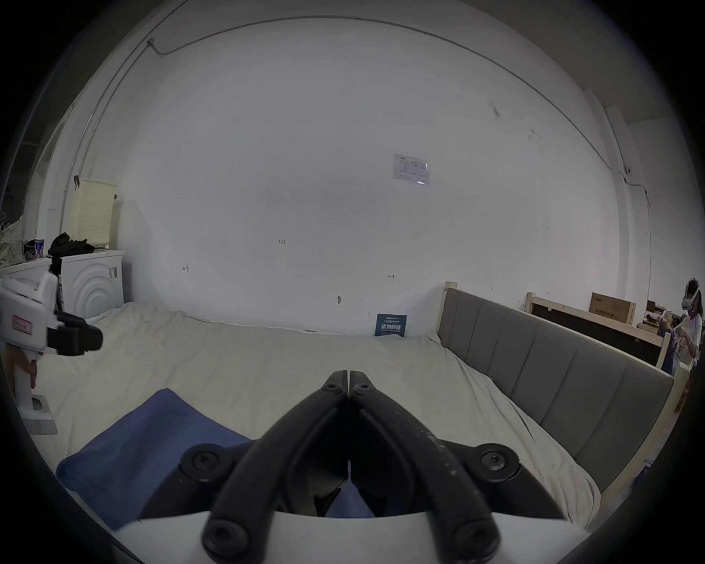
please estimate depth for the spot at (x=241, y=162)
985 mm
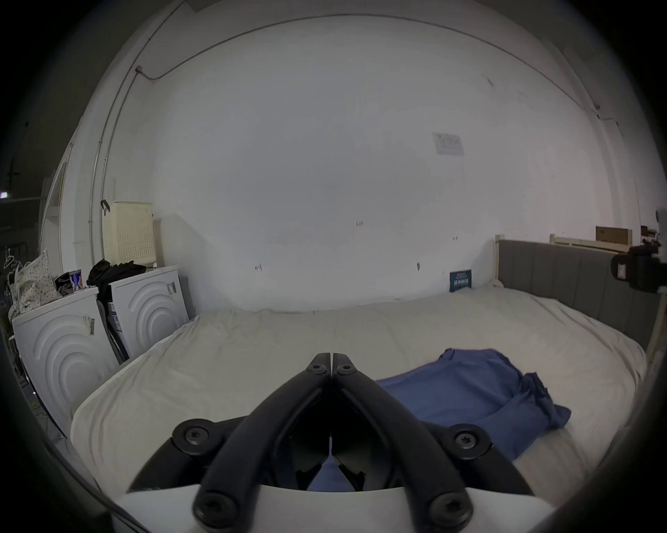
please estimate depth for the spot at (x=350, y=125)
1031 mm
